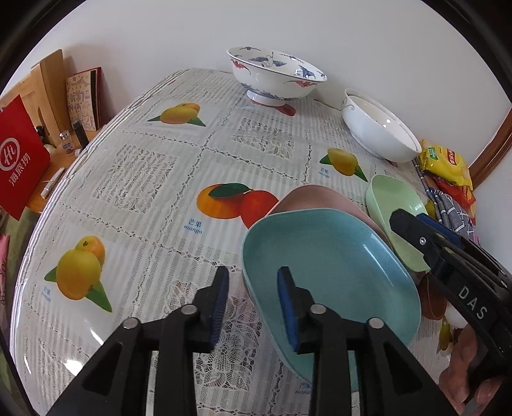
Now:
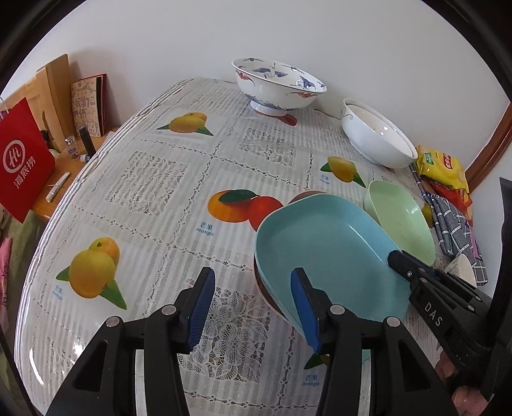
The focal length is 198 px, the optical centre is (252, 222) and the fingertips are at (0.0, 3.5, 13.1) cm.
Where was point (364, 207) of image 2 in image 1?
[365, 202]
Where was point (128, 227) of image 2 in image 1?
[113, 225]
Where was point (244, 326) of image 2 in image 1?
[234, 331]
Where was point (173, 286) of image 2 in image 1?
[159, 289]
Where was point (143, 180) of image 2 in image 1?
[130, 175]
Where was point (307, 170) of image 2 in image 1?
[305, 163]
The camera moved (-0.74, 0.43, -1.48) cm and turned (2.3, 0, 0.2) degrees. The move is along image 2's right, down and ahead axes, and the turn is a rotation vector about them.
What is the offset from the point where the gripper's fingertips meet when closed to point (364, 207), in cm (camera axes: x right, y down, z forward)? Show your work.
In image 1: (365, 202)
Lens distortion: too large to triangulate
Depth by eye ~ 25.0 cm
Right of the camera ~ 15.9 cm
Down from the camera ~ -2.3 cm
Offset = (right, down, depth) - fingertips = (15.9, -2.3, 25.0) - (0.0, 3.5, 13.1) = (15.9, -5.8, 11.9) cm
Between the fingers? no
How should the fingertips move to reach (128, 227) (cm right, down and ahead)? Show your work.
In image 1: (113, 225)
Lens distortion: too large to triangulate
Depth by eye ~ 16.4 cm
Right of the camera ~ -12.1 cm
Down from the camera ~ 0.5 cm
Offset = (right, down, depth) - fingertips = (-12.1, 0.5, 16.4) - (0.0, 3.5, 13.1) = (-12.1, -3.0, 3.3) cm
Between the fingers? no
